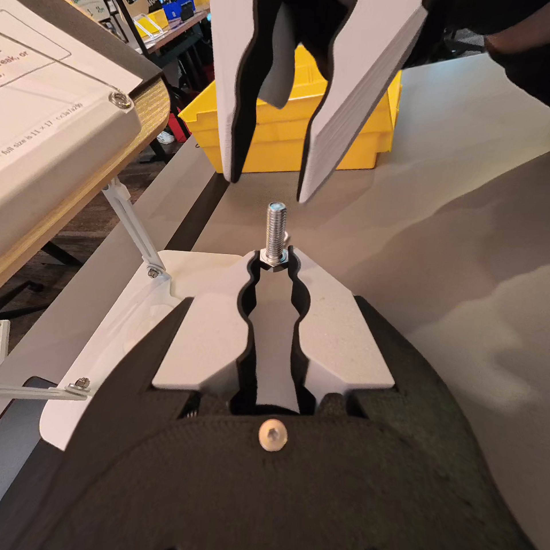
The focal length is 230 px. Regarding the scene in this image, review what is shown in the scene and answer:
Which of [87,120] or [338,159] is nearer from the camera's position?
[338,159]

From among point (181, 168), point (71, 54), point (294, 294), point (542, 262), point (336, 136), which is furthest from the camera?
point (181, 168)

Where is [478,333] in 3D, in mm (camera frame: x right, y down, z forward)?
(160, 46, 181)

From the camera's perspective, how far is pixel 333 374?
0.065m

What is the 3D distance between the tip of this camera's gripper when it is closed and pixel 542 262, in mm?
235

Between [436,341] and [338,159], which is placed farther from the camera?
[436,341]

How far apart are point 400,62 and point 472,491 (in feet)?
0.385

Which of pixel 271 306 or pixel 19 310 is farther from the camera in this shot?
pixel 19 310

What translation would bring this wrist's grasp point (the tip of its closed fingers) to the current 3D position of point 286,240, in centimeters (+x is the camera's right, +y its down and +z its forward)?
(1.4, -2.8, 13.6)

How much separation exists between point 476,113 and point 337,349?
46.0cm

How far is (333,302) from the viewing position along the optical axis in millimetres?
91

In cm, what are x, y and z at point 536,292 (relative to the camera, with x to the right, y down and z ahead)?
(21.2, 1.4, 18.7)

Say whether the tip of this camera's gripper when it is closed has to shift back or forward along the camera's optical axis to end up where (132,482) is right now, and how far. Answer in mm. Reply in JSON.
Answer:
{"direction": "back", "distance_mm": 109}

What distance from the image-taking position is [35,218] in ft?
0.380

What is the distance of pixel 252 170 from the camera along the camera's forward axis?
1.272ft

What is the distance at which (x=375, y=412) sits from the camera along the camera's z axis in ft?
0.186

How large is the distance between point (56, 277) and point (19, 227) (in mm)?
1999

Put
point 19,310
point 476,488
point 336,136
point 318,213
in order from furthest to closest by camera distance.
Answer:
1. point 19,310
2. point 318,213
3. point 336,136
4. point 476,488

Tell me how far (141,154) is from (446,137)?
2.898 metres

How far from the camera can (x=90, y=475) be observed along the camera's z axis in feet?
0.154

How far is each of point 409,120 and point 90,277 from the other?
0.549 metres

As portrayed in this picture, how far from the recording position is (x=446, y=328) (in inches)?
7.41

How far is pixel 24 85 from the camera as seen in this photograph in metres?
0.132

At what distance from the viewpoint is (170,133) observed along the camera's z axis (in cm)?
245.8

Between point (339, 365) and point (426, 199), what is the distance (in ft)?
0.924

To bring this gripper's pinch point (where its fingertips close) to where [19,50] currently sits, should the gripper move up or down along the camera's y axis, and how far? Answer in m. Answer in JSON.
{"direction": "up", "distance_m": 0.119}

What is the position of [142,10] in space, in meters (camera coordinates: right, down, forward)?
(-1.048, -2.099, 1.829)
